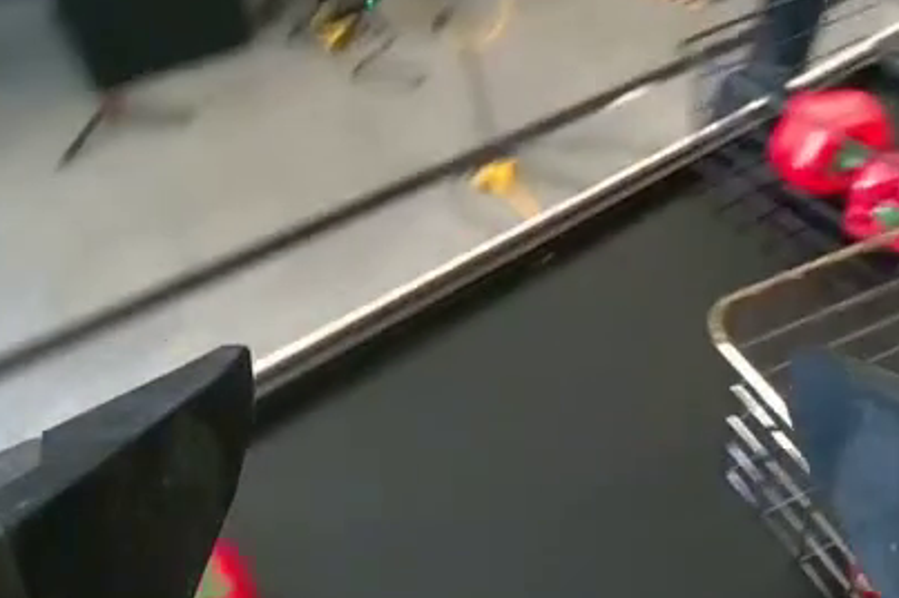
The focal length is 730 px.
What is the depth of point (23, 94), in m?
2.444
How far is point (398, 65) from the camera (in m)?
2.483
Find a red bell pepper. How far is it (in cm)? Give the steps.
Position in the image: (833, 132)
Edges: (781, 177), (869, 94)
Apparent size = sqrt((869 - 781)^2 + (177 - 94)^2) = 121 px
Actual size: about 9.0 cm
Depth = focal length * actual size / apparent size = 730 * 9.0 / 121 = 54.3 cm
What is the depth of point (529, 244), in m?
0.536
